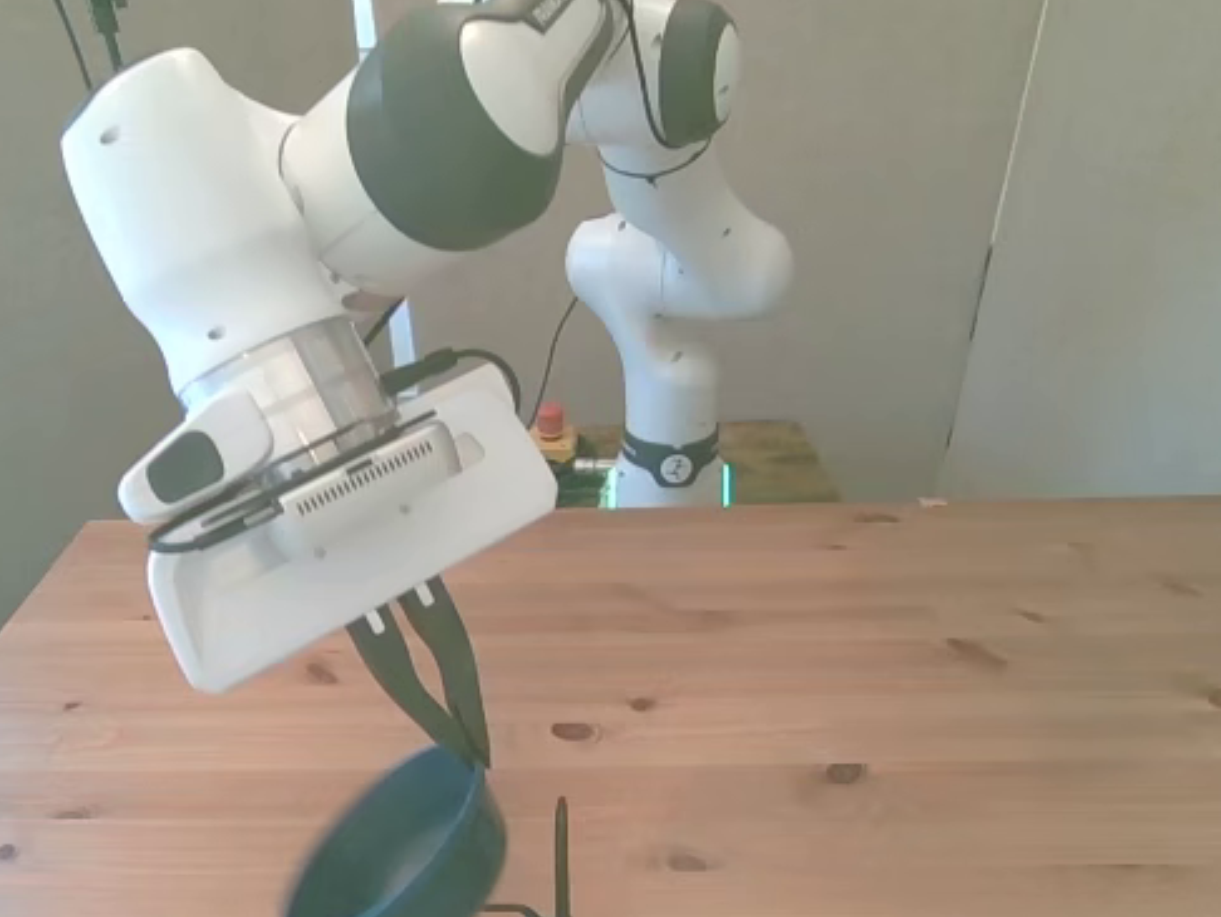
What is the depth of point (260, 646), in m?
0.441
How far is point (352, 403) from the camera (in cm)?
43.1
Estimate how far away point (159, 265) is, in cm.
40.5
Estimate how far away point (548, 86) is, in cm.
44.4
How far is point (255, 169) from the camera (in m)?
0.418
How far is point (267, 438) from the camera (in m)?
0.418
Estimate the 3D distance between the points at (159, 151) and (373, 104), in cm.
8.8
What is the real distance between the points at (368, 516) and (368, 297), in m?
0.115
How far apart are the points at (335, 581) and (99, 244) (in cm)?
17.5
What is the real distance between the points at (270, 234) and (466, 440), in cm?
12.7
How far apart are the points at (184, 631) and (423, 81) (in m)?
0.249
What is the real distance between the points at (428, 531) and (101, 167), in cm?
20.3
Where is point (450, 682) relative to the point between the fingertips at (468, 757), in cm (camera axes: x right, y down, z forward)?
-0.8, -4.0, -1.7
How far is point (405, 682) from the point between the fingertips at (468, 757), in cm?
5.6
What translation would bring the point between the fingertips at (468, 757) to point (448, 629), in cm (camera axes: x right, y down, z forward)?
-0.9, -6.6, -1.8
